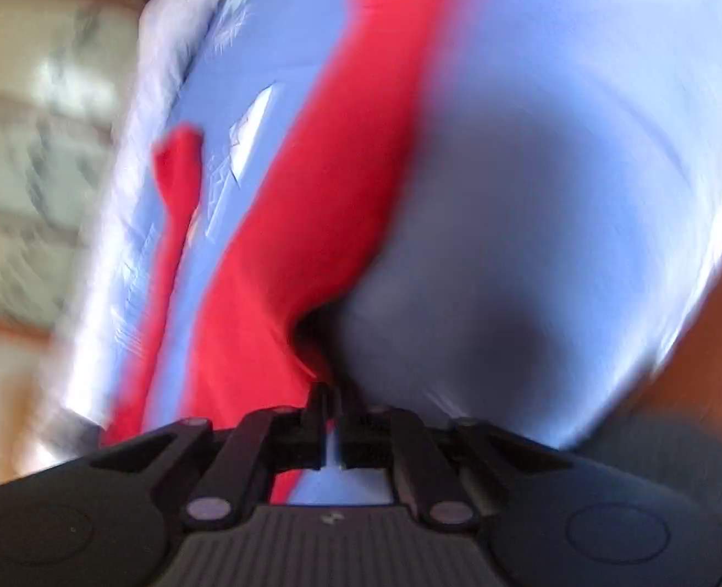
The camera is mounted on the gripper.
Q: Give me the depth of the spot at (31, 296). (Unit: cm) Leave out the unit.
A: 189.5
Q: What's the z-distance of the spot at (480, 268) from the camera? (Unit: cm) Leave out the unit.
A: 14.0
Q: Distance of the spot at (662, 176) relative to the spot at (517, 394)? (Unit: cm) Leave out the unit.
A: 8.0
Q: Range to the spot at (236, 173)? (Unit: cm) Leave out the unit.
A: 38.0
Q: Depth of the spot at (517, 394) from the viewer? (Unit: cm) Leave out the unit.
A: 12.0
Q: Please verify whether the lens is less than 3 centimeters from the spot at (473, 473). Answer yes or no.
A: no
